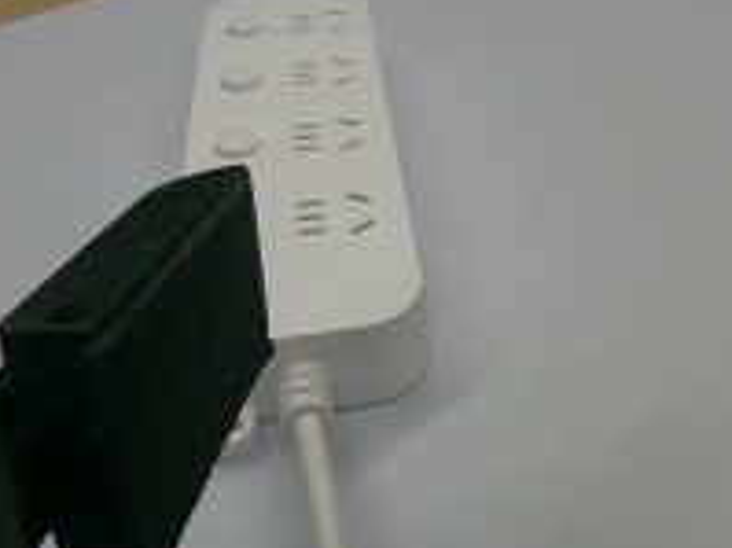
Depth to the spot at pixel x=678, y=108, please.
roughly 323 mm
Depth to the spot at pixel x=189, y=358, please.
roughly 90 mm
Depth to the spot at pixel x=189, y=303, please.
roughly 89 mm
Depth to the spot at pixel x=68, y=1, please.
roughly 482 mm
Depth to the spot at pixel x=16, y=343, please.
roughly 75 mm
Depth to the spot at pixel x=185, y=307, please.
roughly 89 mm
